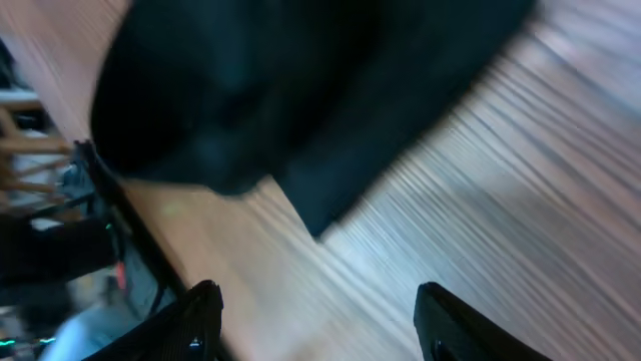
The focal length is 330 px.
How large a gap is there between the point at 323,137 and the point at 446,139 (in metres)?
0.08

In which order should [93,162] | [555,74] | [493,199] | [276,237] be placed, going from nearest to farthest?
[555,74]
[493,199]
[276,237]
[93,162]

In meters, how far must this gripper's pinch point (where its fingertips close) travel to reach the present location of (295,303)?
0.19

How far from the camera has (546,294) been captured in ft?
0.53

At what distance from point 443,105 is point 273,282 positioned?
0.649ft

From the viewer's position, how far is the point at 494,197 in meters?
0.17

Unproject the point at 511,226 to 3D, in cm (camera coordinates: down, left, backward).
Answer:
(2.4, -10.0, -16.7)

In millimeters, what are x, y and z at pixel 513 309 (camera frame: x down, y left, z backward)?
(70, -105, -173)

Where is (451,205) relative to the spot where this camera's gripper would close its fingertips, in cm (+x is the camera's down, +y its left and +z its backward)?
(-2.0, -7.5, -8.8)

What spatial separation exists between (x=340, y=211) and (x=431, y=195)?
64mm

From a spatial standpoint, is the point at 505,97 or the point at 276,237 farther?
the point at 276,237

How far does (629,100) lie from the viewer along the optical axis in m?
0.13

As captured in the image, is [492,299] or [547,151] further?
[492,299]

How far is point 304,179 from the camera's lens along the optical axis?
23.5 cm

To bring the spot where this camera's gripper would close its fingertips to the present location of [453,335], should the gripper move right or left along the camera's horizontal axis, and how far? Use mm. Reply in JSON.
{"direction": "right", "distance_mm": 30}

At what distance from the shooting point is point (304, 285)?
26.0cm

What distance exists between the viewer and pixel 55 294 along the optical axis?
0.34 m

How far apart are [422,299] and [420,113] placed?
0.12 m

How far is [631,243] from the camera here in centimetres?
14.0

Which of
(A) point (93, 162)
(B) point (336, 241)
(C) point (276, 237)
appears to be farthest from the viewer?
(A) point (93, 162)

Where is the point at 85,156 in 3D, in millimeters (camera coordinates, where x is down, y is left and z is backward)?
(-29, 303, -421)

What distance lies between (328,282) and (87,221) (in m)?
0.29

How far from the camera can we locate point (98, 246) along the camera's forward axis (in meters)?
0.36

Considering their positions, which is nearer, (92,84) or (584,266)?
(584,266)

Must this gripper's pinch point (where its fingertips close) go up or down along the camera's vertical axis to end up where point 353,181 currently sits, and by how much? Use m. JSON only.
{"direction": "up", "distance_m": 0.034}

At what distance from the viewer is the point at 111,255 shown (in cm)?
37.8
